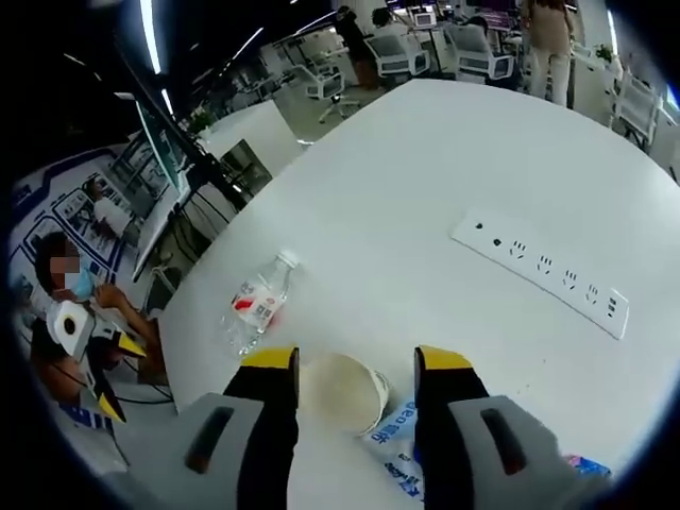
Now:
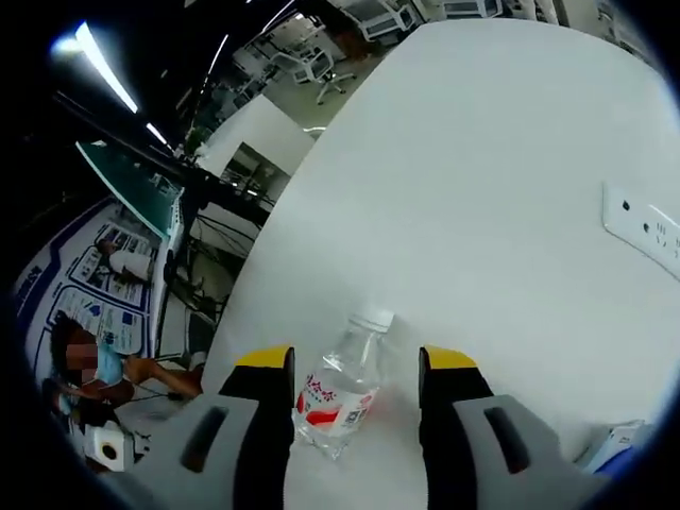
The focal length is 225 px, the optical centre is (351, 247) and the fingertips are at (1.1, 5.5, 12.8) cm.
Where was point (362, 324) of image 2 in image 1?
[281, 257]
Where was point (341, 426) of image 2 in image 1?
[252, 314]
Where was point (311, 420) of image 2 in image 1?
[237, 306]
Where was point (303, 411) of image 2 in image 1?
[235, 303]
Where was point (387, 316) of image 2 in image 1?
[296, 259]
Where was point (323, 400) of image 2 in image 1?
[248, 293]
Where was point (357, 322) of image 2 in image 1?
[279, 256]
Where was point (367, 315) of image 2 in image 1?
[285, 254]
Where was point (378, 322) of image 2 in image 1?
[290, 260]
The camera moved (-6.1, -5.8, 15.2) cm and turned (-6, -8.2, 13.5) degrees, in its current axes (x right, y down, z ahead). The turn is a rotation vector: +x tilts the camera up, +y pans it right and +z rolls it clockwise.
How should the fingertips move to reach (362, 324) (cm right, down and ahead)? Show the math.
In image 1: (281, 257)
Lens distortion: small
With the camera's turn undone = (281, 257) rotated by (6, 8.2, -13.5) degrees = (316, 245)
Shift in y = 245 - 324 = -79 px
Pixels from centre = 245 - 247 = -2 px
Depth = (focal length * move down - pixels from centre * move ahead) / shift = (225 * (-5.8) - (-2) * 15.2) / (-79) = (-1305 - (-30.4)) / (-79) = -1274.6 / (-79) = 16.1 cm
Right of the camera ~ 0.8 cm
Down from the camera ~ 5.7 cm
From the fingertips = (right, down, depth) - fingertips = (0.8, 5.7, 16.1) - (1.1, 5.5, 12.8) = (-0.3, 0.2, 3.3) cm
Would the fingertips close on that exact spot? no
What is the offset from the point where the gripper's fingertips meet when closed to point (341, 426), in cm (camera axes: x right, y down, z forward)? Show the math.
In image 1: (252, 314)
Lens distortion: too large to triangulate
Estimated depth ~ 13.3 cm
Right of the camera ~ -0.8 cm
Down from the camera ~ 13.9 cm
From the fingertips = (right, down, depth) - fingertips = (-0.8, 13.9, 13.3) - (1.1, 5.5, 12.8) = (-1.9, 8.4, 0.5) cm
Would the fingertips close on that exact spot? no
